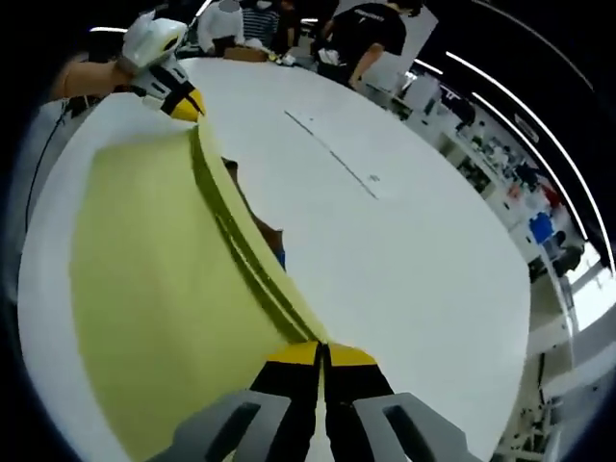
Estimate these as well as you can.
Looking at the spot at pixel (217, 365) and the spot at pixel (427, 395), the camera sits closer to the spot at pixel (217, 365).
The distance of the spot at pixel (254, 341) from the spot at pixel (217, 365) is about 0.03 m.
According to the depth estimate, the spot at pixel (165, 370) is 0.09 m from the camera.
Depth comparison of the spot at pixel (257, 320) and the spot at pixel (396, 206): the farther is the spot at pixel (396, 206).
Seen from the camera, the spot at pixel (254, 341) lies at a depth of 0.12 m.
